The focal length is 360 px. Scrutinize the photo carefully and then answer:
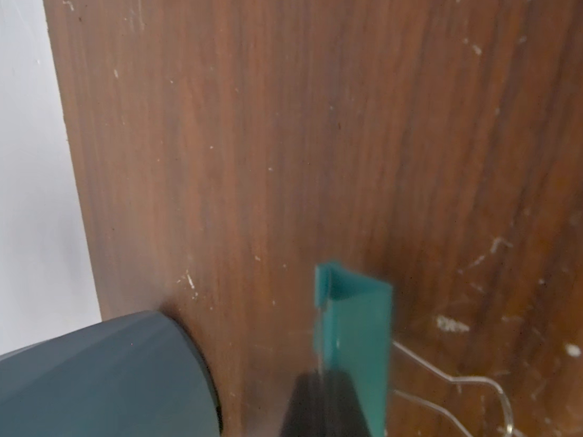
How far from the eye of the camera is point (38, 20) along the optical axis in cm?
30.0

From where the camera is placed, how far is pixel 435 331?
11.0 centimetres

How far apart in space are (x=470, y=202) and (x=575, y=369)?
44mm

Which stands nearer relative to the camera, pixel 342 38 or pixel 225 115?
pixel 342 38

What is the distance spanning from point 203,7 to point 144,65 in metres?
0.068

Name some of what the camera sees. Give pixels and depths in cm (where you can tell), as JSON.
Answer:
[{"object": "grey-blue plant pot", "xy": [58, 412], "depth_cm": 17.8}, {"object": "teal binder clip", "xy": [358, 340]}]

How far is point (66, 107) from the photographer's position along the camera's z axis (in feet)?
1.039

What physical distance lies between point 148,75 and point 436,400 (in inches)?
7.82

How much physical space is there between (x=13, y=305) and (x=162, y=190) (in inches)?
10.34

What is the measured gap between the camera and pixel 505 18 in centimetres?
7.5

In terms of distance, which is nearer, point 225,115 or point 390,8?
point 390,8

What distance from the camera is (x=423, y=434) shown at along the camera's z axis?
124mm

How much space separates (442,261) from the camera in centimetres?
10.2

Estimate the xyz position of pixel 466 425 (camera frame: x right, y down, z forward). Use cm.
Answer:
(5.4, 5.9, 11.1)

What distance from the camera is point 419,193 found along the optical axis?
10.1 centimetres

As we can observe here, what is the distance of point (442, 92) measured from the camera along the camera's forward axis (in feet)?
0.292

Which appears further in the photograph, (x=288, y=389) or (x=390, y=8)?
(x=288, y=389)

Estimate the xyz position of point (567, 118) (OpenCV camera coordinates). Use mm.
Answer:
(60, -20, 73)
